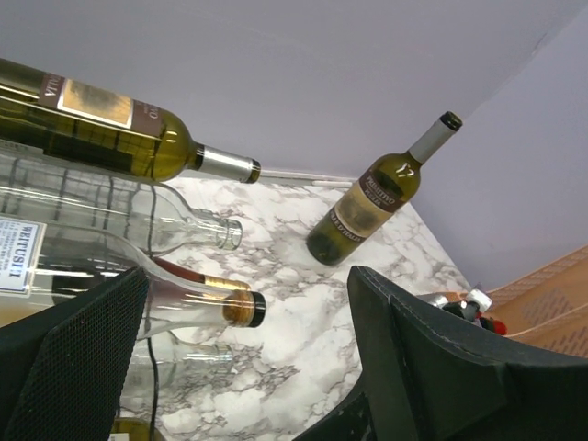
1. Is it the case that point (583, 239) is closer to the camera than point (28, 286)?
(A) No
(B) Yes
A
2. If I'm looking through this camera, how far away is point (35, 321)?
(A) 87 millimetres
(B) 168 millimetres
A
3. camera to point (540, 151) distance pls
(A) 842 millimetres
(B) 398 millimetres
A
4. Point (583, 239) is how far from point (28, 286)?
(A) 907 millimetres
(B) 437 millimetres
A
5. Depth to point (362, 331), please.
(A) 507 millimetres
(B) 135 millimetres
(C) 69 millimetres
(D) 261 millimetres
B
6. Please verify whether the lens is less than 400 millimetres from point (8, 259).
(A) Yes
(B) No
A
